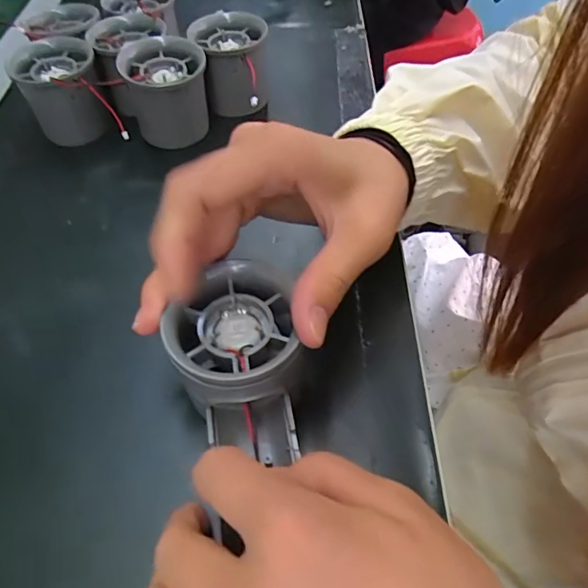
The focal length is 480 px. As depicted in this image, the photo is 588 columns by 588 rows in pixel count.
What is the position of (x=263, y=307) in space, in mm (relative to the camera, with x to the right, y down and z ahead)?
(-13, 6, 200)

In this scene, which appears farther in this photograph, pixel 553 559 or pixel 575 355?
pixel 553 559

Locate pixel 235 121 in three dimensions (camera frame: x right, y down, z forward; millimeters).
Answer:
(-46, -135, 374)

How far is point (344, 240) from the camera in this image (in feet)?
0.615

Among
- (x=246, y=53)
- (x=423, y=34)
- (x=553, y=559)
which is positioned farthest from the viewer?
(x=423, y=34)

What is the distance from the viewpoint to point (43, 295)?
267 millimetres

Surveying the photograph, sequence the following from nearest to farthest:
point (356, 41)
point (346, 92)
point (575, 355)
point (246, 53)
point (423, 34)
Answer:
point (575, 355) < point (246, 53) < point (346, 92) < point (356, 41) < point (423, 34)

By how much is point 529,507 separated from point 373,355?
16.0 centimetres

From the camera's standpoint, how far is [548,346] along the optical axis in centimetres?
23.5

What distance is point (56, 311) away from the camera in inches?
10.18

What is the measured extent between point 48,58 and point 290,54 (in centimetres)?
20.7

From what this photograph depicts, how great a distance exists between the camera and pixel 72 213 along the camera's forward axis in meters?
0.306

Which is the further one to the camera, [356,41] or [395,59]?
[395,59]

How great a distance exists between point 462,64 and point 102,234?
252 mm

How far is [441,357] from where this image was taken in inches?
17.92

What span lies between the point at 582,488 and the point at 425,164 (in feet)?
0.616

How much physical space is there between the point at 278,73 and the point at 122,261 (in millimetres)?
271

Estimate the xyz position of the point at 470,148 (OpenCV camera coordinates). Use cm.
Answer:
(8.9, -7.3, 24.1)

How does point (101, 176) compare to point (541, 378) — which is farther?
point (101, 176)

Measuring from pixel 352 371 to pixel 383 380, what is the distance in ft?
0.052

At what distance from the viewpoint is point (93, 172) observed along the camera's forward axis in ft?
1.069

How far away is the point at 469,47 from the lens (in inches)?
40.72

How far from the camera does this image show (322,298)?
0.592 ft
